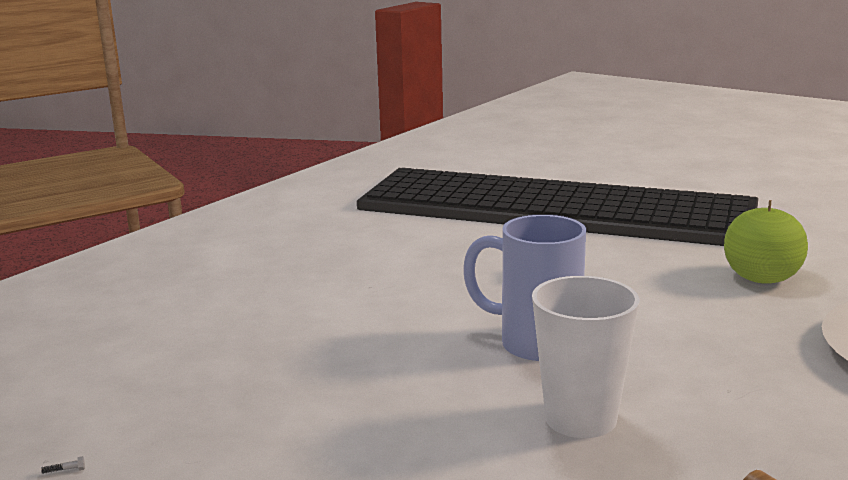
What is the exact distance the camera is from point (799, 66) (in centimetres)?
357.9

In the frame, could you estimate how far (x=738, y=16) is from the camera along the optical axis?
3.566 meters

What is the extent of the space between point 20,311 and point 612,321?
55.5 centimetres

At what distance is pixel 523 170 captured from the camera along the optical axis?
1248mm

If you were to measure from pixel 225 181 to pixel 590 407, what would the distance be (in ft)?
10.167

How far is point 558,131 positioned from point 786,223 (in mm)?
585

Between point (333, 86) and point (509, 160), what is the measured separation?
9.286ft

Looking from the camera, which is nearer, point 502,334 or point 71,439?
point 71,439

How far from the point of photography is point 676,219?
1.016m

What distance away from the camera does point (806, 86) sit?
3.598 meters

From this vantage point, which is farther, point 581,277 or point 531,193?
point 531,193

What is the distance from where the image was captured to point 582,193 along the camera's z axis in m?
1.103

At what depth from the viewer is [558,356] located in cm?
64.6

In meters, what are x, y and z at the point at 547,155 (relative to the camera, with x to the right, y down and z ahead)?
(0.166, -0.114, 1.308)

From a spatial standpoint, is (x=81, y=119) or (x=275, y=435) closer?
(x=275, y=435)

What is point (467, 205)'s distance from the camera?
1.080 m

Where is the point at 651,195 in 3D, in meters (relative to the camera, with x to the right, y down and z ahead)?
(0.255, -0.050, 1.090)
